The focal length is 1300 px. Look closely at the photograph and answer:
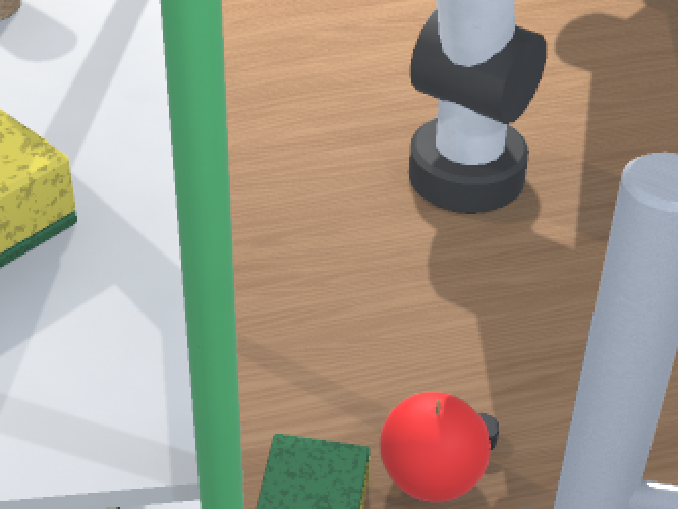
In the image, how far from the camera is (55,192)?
50.3 centimetres

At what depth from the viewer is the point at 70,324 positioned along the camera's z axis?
0.480m

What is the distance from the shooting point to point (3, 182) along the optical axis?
1.596ft

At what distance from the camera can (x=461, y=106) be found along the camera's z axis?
94.7cm

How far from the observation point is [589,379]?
1.338 feet

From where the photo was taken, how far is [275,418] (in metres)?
0.836

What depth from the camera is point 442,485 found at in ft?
2.488

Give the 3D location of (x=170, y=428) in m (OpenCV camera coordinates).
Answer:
(-0.058, 0.060, 0.444)

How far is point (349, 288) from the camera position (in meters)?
0.928

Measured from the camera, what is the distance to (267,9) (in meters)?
1.206
